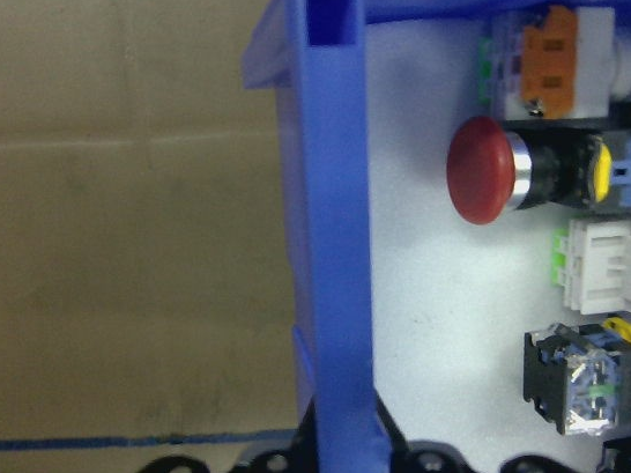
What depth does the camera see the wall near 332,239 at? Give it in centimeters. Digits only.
8.3
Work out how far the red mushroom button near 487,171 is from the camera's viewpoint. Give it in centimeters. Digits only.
18.3
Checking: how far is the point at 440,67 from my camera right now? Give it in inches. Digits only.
7.8
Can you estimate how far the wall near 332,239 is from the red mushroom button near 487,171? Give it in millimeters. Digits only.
117
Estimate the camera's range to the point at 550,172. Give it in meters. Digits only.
0.185
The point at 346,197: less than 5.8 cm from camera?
no
